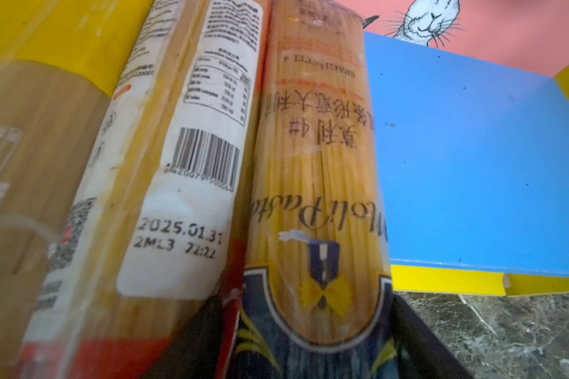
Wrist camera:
1. what's the side-to-side gap from the fingers to the spaghetti bag located at (315, 337)
0.4 cm right.
